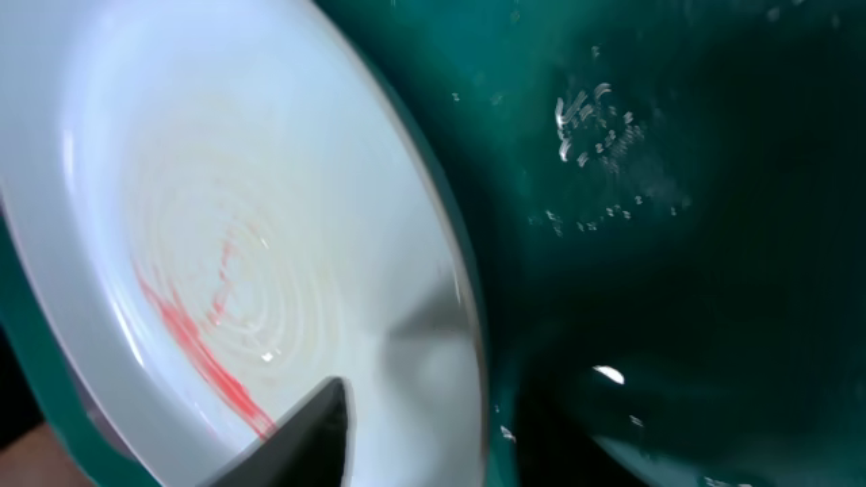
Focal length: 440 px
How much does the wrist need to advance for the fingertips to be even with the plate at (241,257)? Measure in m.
0.037 metres
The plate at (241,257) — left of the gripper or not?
Yes
